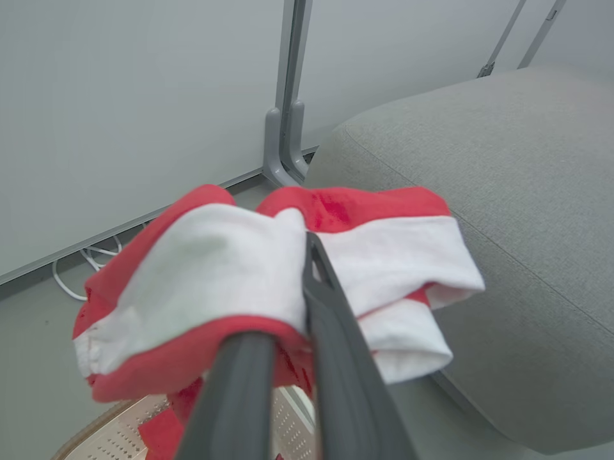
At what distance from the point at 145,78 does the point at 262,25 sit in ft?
0.773

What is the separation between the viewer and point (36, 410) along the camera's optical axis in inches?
18.28

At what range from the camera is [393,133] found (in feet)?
1.592

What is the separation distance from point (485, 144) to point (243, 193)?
0.589 m

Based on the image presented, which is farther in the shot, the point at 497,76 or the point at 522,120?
the point at 497,76

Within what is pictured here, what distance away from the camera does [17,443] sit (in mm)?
433

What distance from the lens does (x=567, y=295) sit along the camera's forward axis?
1.092 feet

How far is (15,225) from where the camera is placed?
0.483 meters

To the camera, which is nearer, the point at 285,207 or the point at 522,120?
the point at 285,207

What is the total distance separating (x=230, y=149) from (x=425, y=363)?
68.1 cm

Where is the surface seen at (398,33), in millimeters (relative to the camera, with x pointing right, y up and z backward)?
(249, 535, -828)

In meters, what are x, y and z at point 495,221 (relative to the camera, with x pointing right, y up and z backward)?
(0.228, 0.011, -0.382)

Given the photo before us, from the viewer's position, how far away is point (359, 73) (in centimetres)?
83.4

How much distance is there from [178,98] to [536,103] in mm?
685

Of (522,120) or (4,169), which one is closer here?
(4,169)

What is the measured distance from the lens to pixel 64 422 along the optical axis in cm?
46.1

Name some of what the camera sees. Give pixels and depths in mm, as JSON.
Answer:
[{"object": "cloth", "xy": [198, 268], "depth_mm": 82}, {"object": "grey seat", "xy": [531, 192], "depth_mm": 404}]

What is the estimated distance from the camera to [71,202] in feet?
1.731
